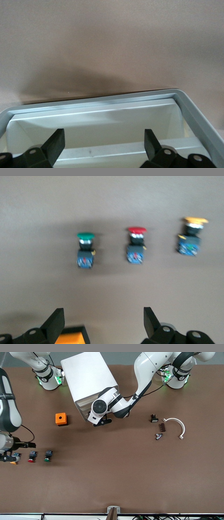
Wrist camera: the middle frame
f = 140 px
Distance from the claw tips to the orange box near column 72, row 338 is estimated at 27.3 centimetres.
